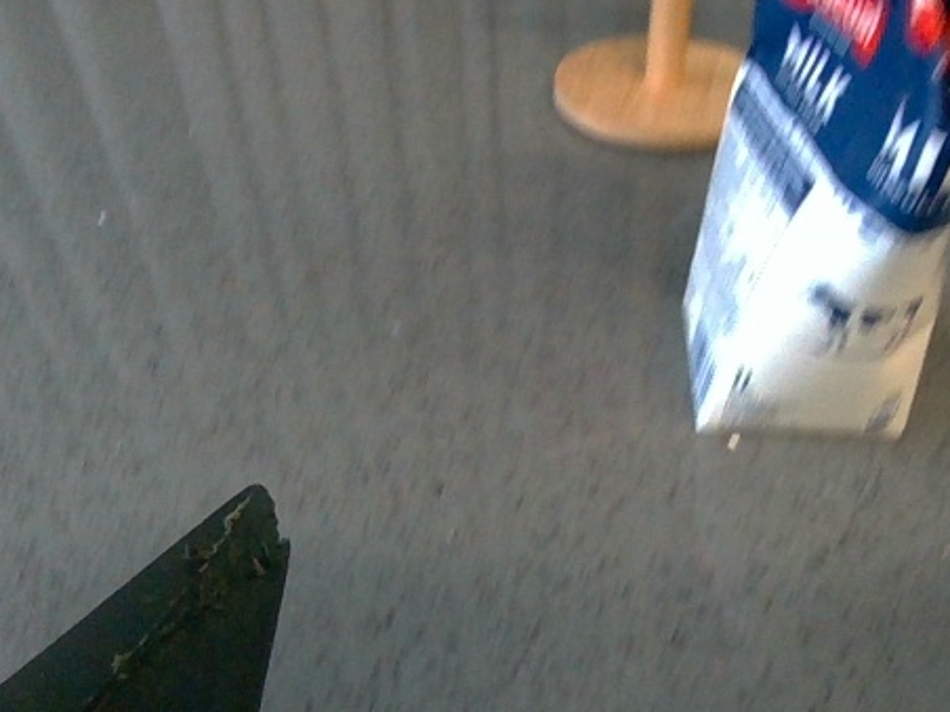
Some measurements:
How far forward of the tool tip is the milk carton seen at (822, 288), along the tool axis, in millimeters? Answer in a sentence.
Projected onto the approach axis, the distance from the fingertips to the milk carton seen at (822, 288) comes to 129 mm.
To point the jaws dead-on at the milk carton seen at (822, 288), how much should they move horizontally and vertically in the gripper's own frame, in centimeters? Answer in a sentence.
In the gripper's own frame, pointing the fingers straight at the milk carton seen at (822, 288) calls for a shift of 7.1 cm right and 4.0 cm down.
